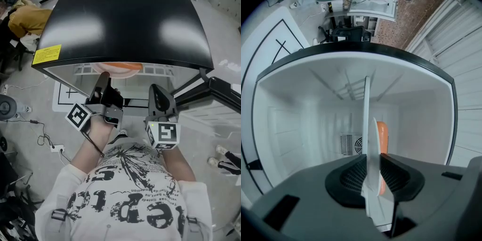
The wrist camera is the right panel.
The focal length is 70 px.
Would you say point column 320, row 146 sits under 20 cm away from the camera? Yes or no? no
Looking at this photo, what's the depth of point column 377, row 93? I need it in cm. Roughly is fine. Maybe 17 cm.
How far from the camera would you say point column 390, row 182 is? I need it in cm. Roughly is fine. That's 7 cm.
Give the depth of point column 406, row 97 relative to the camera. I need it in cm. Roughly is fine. 16 cm, roughly.
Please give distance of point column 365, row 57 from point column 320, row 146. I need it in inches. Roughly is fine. approx 13 in
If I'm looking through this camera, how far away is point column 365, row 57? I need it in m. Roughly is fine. Its depth is about 0.07 m.
